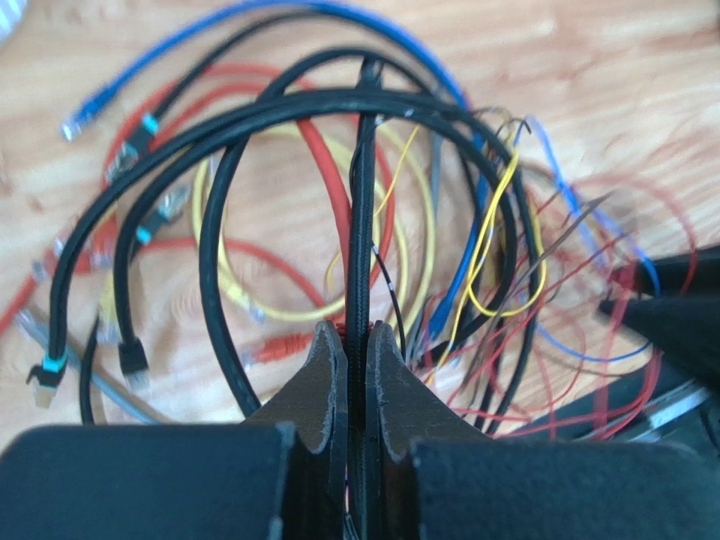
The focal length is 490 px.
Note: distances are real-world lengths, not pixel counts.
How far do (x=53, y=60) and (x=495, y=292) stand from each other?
0.339 metres

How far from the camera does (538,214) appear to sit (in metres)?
0.387

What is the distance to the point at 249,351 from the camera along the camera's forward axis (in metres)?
0.323

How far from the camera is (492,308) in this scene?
357 millimetres

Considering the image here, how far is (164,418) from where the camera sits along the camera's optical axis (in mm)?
307

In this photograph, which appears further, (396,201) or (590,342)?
(590,342)

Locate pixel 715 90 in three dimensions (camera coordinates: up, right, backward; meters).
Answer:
(0.166, 0.328, -0.445)

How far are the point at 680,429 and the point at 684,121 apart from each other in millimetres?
269

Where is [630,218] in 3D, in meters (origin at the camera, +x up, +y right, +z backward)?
(0.043, 0.228, -0.408)

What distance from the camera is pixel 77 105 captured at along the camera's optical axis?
0.314 metres

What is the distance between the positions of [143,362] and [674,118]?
47.4 cm

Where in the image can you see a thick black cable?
(362,225)

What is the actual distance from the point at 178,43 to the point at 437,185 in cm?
20.6

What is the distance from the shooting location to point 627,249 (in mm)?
404

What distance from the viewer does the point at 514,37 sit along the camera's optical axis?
39.9 centimetres

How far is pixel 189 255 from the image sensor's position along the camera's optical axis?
0.321 m

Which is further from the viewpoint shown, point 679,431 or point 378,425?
point 679,431

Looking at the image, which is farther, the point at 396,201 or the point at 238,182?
the point at 396,201
